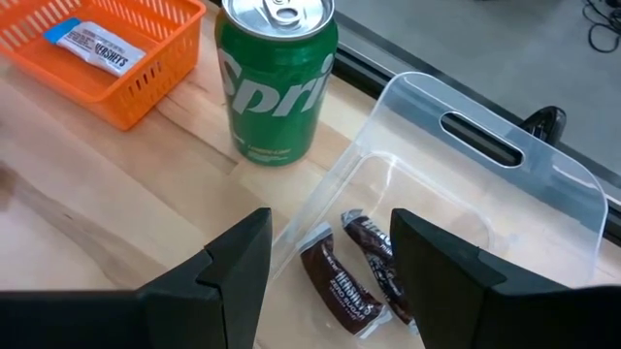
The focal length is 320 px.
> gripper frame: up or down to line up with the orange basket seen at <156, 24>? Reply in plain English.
In the gripper's frame, pointing straight at the orange basket seen at <156, 24> requires the gripper to move up.
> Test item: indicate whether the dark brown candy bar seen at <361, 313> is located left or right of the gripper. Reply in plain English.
The dark brown candy bar seen at <361, 313> is positioned to the gripper's right.
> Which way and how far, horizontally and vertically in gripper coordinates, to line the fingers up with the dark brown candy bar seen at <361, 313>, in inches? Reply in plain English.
To line the gripper up with the dark brown candy bar seen at <361, 313> in its own frame, it should move 0.8 inches right and 3.4 inches down.
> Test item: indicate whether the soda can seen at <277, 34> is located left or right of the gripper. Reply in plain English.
The soda can seen at <277, 34> is positioned to the gripper's left.
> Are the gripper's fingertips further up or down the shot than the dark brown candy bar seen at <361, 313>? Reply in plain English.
The gripper's fingertips are further up in the shot.
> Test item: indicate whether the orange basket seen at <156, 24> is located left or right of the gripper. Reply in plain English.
The orange basket seen at <156, 24> is positioned to the gripper's left.
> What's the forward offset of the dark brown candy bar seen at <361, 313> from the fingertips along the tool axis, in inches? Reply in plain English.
Along the gripper's pointing direction, the dark brown candy bar seen at <361, 313> lies ahead of the fingertips by 1.9 inches.
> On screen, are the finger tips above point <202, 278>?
Yes.
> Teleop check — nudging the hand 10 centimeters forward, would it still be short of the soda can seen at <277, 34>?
no
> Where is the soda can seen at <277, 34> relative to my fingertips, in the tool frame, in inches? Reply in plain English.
The hand-frame displacement from the fingertips to the soda can seen at <277, 34> is 1.0 inches left, 2.5 inches up and 2.3 inches forward.
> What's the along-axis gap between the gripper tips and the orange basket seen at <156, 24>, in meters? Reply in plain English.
The forward distance from the fingertips along the tool axis to the orange basket seen at <156, 24> is 0.204 meters.
